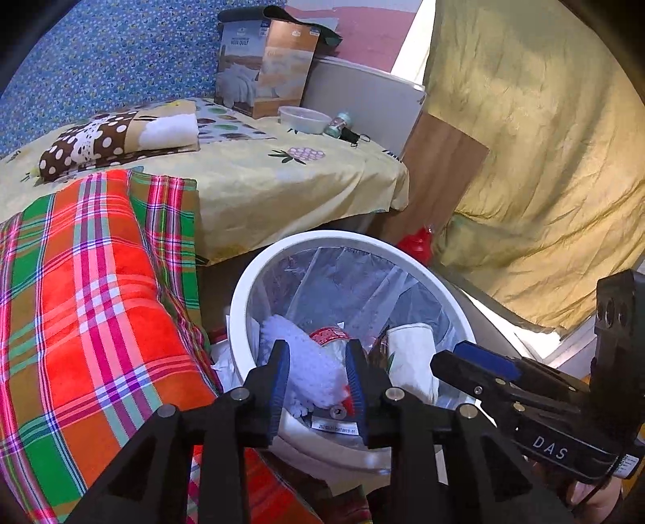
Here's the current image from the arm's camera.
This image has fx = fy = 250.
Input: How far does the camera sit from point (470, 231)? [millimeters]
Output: 834
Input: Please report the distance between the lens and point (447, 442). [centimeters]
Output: 6.3
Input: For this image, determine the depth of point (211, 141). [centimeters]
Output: 58.4
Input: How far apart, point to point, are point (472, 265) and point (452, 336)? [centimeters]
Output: 80.9
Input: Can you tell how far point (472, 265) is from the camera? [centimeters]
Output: 88.3
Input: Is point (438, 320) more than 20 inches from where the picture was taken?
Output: No.
